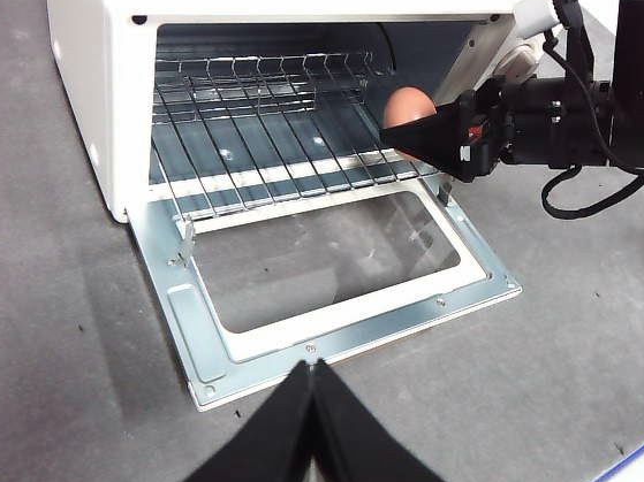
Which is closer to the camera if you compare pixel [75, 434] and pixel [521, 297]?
pixel [75, 434]

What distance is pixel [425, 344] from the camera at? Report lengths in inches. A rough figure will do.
17 inches

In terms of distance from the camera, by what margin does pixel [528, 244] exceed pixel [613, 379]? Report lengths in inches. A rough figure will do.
3 inches

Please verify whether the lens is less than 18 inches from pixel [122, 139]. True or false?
true

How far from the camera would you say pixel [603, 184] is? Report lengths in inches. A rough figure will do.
26 inches

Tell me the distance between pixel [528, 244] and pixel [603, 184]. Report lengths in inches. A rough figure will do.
7 inches

